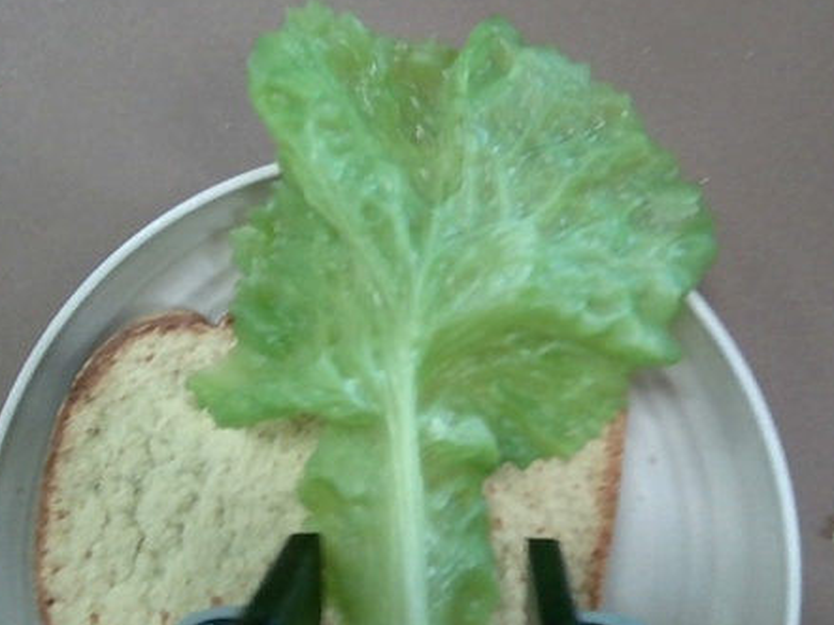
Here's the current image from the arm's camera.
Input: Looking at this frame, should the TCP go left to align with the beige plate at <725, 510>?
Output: Nope
